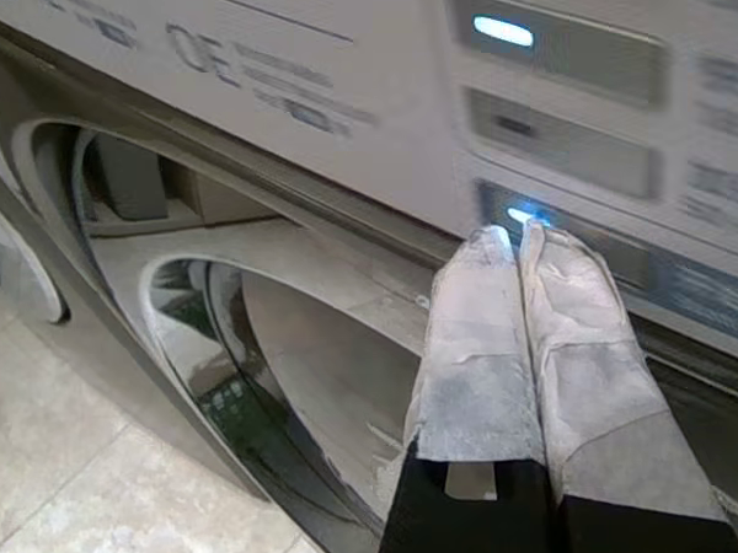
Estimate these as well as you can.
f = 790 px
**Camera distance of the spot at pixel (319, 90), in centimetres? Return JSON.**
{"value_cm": 13.5}

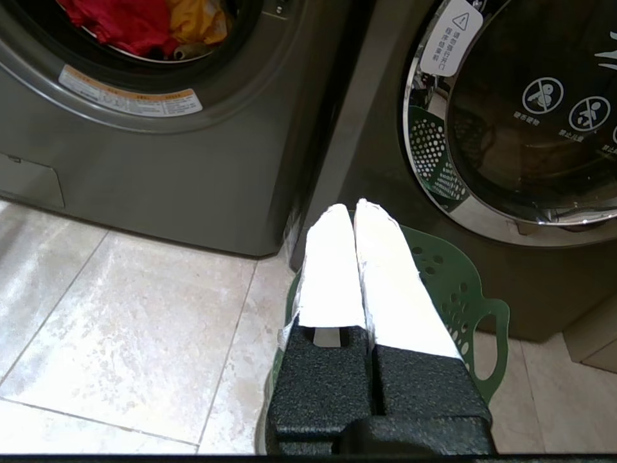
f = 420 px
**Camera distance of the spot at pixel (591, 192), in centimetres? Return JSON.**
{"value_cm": 67.2}

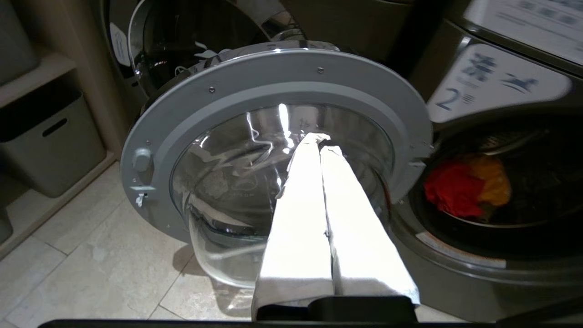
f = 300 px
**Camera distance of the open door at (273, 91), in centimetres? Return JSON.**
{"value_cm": 35.7}

